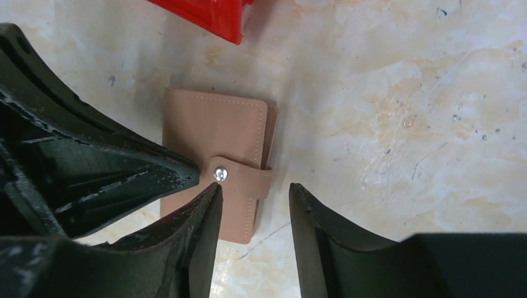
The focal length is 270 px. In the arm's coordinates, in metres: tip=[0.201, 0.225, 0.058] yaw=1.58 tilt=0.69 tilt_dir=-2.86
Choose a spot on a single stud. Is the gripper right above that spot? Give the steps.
Single stud: pixel (219, 173)
Going straight down, the gripper lands at: (267, 172)
Offset right in the picture ≈ -0.032 m
Offset up in the picture ≈ -0.002 m
Picture right, in the arm's axes = (cos(yaw), sin(yaw)) = (cos(1.58), sin(1.58)) = (-0.009, 1.000)
Picture up, in the arm's axes = (-sin(yaw), cos(yaw)) = (-1.000, -0.009)
Move = offset right × picture right + offset up × picture up = -0.032 × (-0.009, 1.000) + (-0.002) × (-1.000, -0.009) = (0.002, -0.032) m
Target = tip + move = (0.201, 0.225) + (0.002, -0.032) = (0.203, 0.193) m
Length of the move = √(0.002² + (-0.032)²) = 0.032 m
Lined up (within 0.02 m)? 0.032 ≥ 0.02, so no
